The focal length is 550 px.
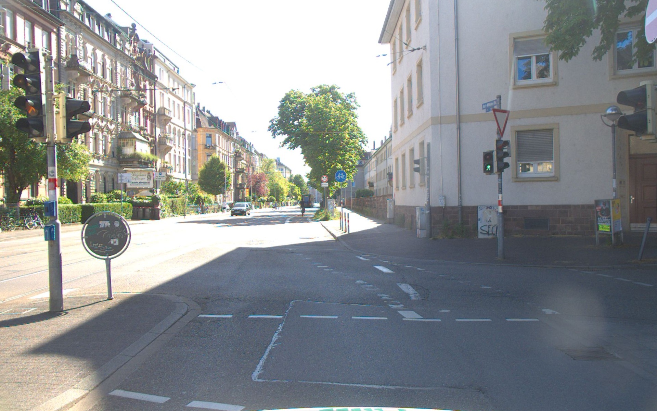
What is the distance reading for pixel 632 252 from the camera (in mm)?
13908

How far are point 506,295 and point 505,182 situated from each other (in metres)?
10.4

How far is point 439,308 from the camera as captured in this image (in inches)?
325

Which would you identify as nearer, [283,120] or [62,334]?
[62,334]

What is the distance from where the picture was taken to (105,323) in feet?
22.8

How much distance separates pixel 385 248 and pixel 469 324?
1138 centimetres

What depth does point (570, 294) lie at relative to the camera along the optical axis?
8988 millimetres

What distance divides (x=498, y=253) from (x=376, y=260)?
352 cm

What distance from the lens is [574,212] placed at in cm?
1805

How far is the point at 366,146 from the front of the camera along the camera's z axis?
59640mm

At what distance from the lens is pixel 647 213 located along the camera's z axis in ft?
58.5

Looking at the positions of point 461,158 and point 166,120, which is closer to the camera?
point 461,158

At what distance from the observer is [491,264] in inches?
547

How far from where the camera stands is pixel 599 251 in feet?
47.8

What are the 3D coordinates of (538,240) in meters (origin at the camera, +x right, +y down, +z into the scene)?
(6.42, 1.14, 17.33)

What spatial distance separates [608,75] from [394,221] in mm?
15303

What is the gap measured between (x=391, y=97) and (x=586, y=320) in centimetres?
2536

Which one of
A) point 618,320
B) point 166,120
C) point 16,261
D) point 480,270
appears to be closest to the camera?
point 618,320

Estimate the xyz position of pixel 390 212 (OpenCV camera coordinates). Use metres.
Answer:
(3.19, 0.53, 31.07)

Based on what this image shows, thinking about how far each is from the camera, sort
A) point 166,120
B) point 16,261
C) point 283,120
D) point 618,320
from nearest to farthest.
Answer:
point 618,320
point 16,261
point 283,120
point 166,120

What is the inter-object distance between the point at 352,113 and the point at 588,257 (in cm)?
4686

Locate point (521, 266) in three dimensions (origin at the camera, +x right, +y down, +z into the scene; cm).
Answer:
(445, 146, 1312)

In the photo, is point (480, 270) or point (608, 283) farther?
point (480, 270)
